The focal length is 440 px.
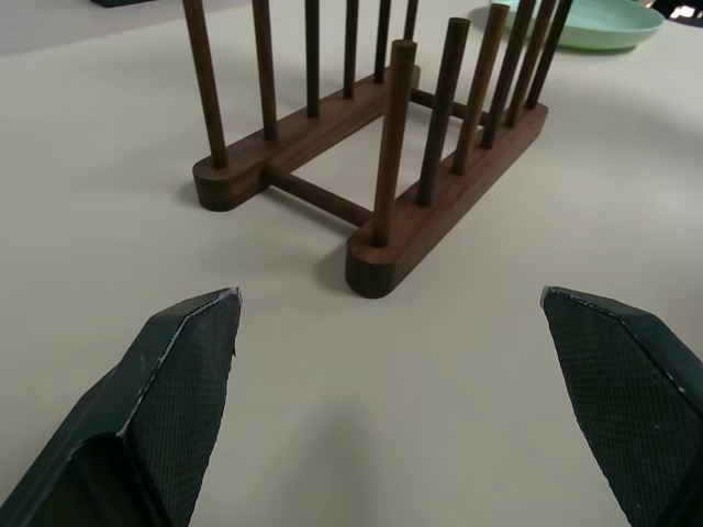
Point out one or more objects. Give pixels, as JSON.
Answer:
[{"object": "rack", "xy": [374, 165]}]

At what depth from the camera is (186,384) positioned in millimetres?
72

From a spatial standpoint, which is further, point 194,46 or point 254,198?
point 254,198

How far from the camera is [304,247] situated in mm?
204

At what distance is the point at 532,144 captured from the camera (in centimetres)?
29.4

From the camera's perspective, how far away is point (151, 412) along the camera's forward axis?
2.40 inches

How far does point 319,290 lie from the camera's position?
0.184m

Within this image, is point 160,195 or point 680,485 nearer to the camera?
point 680,485

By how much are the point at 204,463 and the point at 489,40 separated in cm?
18.8

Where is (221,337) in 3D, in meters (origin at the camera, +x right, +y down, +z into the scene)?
(-0.027, 0.015, 0.090)

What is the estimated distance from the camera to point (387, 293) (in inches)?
7.21

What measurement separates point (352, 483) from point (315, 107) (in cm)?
21.1

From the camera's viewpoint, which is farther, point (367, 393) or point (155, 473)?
point (367, 393)

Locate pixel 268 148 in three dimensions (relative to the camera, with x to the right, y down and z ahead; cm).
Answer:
(-4.5, -6.4, 23.6)

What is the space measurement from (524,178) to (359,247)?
13.9 cm

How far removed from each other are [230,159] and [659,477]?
0.212 m

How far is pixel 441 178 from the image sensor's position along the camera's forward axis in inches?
8.70

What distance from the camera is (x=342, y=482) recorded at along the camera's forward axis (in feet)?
0.411
